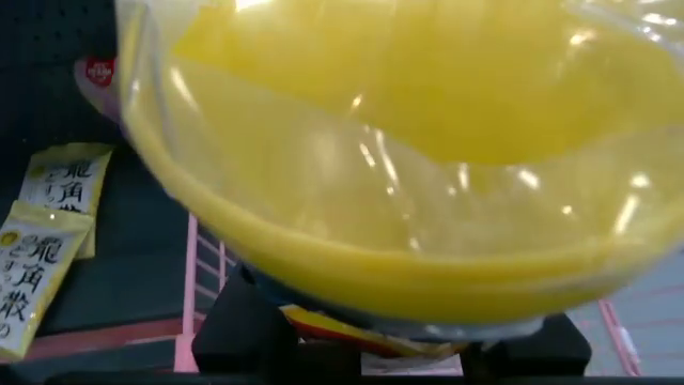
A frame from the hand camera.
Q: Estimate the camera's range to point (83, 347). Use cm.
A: Its depth is about 46.3 centimetres.
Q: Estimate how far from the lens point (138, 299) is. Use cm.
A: Roughly 47.1 centimetres.
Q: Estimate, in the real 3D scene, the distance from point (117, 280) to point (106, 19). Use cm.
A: My estimate is 33.0 centimetres.
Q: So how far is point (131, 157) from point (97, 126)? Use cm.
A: 6.5 centimetres
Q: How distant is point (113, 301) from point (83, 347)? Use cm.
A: Roughly 6.7 centimetres.
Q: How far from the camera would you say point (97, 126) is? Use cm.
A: Looks like 54.0 centimetres.
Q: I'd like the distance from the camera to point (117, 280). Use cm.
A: It's 48.4 centimetres away.
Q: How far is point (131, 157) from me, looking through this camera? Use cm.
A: That's 56.0 centimetres.
